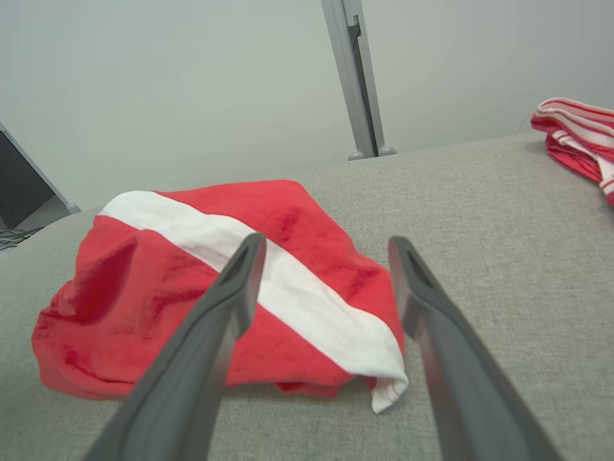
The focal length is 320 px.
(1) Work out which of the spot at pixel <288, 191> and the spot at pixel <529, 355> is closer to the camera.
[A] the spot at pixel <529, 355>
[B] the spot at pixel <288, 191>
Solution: [A]
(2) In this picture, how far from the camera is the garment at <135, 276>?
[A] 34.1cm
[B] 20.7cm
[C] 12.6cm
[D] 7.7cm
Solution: [B]
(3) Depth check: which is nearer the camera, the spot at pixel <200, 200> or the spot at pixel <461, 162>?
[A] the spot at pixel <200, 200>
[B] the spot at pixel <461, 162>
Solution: [A]
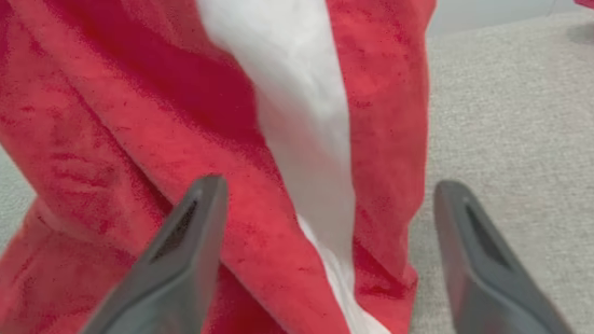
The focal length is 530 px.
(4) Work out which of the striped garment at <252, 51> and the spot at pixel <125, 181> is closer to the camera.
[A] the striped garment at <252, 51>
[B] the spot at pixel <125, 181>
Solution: [A]
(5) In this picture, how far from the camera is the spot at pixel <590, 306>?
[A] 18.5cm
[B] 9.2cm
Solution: [A]
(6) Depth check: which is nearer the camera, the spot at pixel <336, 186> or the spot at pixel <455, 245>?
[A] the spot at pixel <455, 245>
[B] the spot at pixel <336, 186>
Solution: [A]
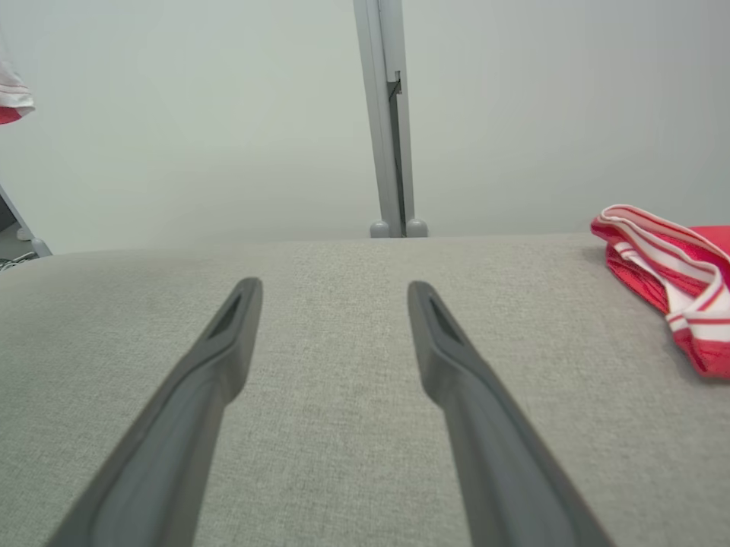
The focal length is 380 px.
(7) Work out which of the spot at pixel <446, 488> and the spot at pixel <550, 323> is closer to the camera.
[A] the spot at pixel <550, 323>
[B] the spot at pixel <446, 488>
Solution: [B]
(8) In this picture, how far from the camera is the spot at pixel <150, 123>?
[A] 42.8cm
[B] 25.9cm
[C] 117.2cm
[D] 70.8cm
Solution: [D]
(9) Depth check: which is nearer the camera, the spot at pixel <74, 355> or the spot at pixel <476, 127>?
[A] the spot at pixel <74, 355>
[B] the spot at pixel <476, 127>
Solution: [A]
